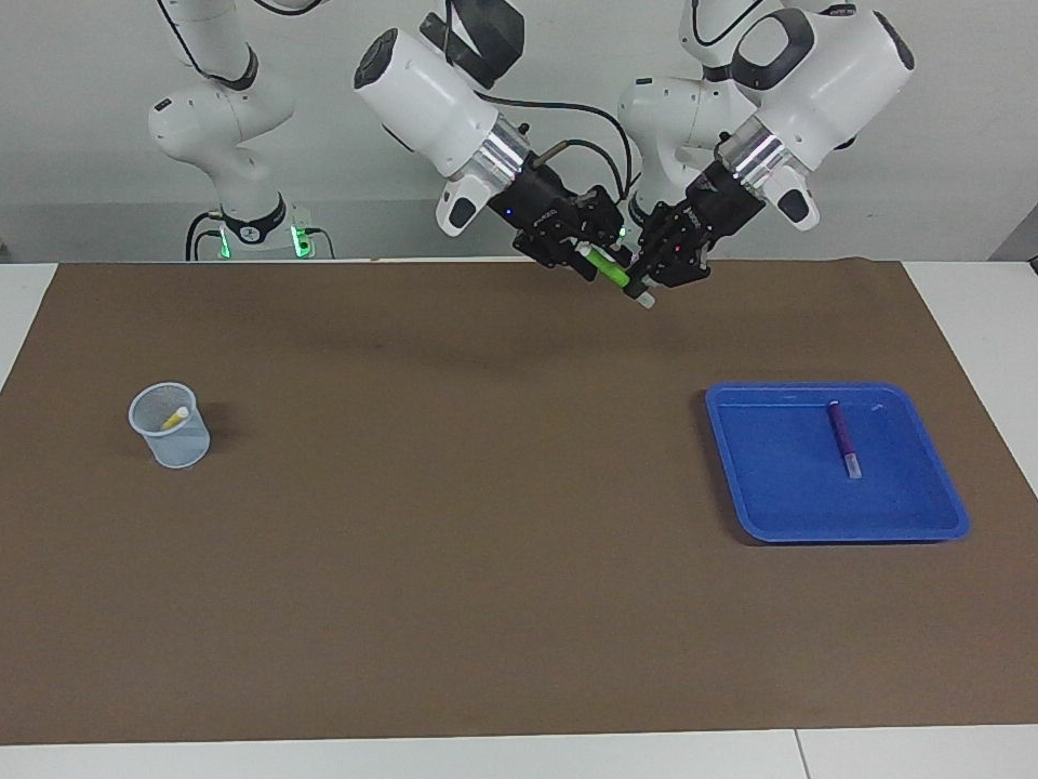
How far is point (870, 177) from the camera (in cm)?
191.1
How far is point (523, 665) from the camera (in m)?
0.833
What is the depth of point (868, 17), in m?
0.611
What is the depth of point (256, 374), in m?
1.082
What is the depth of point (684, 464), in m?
1.001
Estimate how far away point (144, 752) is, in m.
0.767
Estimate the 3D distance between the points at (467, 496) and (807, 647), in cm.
48.1
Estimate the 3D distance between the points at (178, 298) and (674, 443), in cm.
87.7
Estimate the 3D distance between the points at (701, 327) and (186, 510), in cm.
87.9
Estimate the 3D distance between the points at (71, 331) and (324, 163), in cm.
88.8
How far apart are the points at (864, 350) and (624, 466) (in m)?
0.503
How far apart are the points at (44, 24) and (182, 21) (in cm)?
79.9
